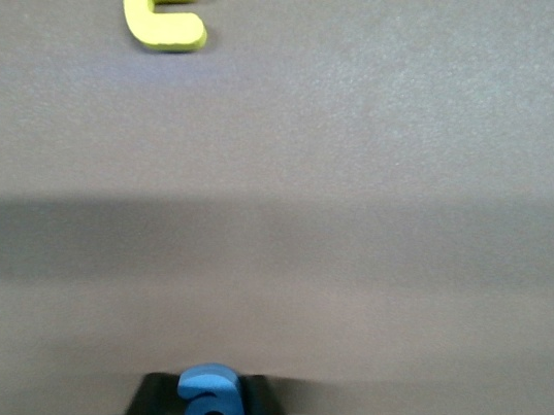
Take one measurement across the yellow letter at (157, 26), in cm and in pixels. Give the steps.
Actual size ≈ 2.4 cm
Edges: (127, 26), (204, 26)
Size in the image = 204 - 127 = 77 px
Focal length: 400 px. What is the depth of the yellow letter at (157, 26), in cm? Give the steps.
Depth = focal length · actual size / size in the image = 400 · 2.4 / 77 = 12.5 cm
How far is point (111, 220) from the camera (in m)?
0.143
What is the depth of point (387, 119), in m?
0.130
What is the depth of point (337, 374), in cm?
15.1
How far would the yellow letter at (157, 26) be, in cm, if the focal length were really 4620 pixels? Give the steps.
Depth = focal length · actual size / size in the image = 4620 · 2.4 / 77 = 144.0 cm
